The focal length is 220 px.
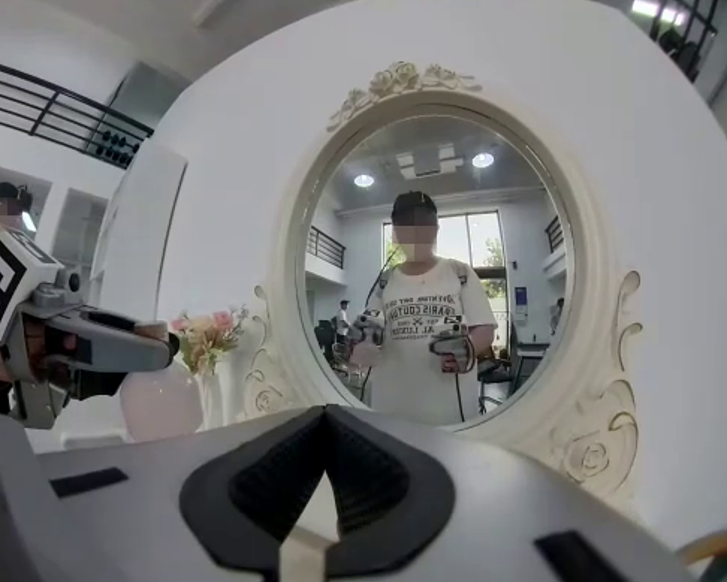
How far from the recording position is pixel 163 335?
5.73 inches

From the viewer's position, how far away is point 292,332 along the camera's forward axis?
382mm

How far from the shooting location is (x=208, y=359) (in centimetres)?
36.5

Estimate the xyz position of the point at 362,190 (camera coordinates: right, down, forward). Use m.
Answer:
(0.002, -0.195, 0.423)

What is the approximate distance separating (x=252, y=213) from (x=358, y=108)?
348 mm

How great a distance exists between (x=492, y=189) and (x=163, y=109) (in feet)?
16.564

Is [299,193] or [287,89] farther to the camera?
[287,89]

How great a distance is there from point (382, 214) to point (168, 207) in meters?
1.054

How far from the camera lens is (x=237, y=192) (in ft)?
1.847

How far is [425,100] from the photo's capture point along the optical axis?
367mm

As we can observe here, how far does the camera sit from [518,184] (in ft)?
1.054

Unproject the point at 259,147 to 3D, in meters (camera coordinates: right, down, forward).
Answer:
(-0.292, -0.428, 0.555)

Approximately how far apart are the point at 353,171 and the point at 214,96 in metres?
1.343

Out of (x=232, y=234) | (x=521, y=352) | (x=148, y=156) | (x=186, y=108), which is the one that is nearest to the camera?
(x=521, y=352)

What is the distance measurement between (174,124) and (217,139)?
1.401m

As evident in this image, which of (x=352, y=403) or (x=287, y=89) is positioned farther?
(x=287, y=89)

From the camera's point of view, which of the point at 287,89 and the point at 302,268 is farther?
the point at 287,89

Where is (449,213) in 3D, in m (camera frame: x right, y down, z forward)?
(0.145, -0.128, 0.363)

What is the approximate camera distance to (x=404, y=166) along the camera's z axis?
400mm

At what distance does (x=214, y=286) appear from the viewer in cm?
53.6

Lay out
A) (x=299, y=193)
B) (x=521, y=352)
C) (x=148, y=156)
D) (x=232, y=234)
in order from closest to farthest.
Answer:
1. (x=521, y=352)
2. (x=299, y=193)
3. (x=232, y=234)
4. (x=148, y=156)

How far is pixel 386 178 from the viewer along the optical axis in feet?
1.344

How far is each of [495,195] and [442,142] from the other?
14.3cm
